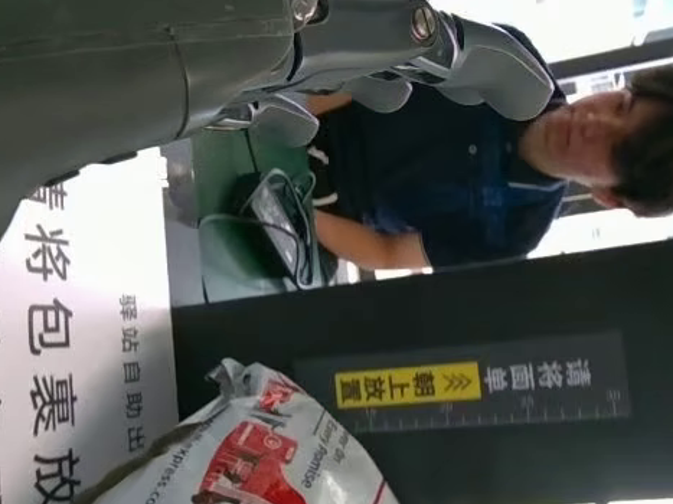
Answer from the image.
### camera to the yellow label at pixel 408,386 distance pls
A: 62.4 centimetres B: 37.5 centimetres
B: 37.5 centimetres

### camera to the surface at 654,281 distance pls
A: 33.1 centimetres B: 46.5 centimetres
A: 33.1 centimetres

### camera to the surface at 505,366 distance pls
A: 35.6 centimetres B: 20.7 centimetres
A: 35.6 centimetres

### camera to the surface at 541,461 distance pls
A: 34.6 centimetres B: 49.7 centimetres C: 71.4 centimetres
A: 34.6 centimetres

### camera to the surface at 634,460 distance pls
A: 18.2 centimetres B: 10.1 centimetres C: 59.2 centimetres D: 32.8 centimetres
D: 32.8 centimetres

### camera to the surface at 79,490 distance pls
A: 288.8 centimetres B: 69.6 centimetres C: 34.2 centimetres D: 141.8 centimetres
C: 34.2 centimetres

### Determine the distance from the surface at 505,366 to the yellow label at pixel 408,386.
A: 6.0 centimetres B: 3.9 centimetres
A: 6.0 centimetres

